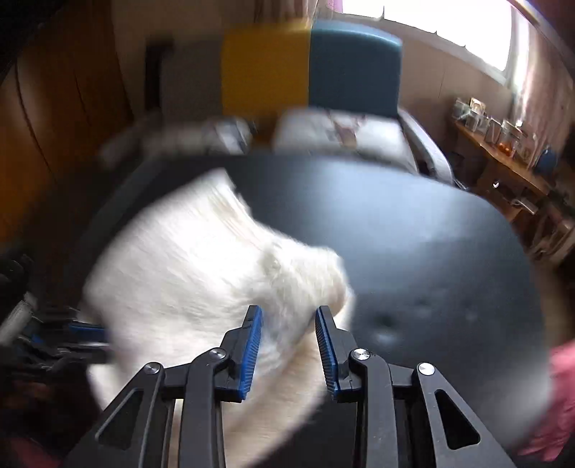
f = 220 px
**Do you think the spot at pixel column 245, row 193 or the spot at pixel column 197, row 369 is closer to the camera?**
The spot at pixel column 197, row 369

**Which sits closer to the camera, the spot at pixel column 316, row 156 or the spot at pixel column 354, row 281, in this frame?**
The spot at pixel column 354, row 281

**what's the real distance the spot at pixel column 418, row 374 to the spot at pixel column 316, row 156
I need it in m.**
0.457 meters

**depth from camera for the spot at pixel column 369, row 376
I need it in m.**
0.064 meters

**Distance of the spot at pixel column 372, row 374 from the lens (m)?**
0.065 meters

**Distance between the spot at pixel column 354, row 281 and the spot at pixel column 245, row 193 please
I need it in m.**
0.239 meters

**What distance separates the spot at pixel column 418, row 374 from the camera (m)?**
0.061 meters

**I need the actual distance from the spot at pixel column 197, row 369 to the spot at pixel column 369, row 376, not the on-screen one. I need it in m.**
0.060 meters

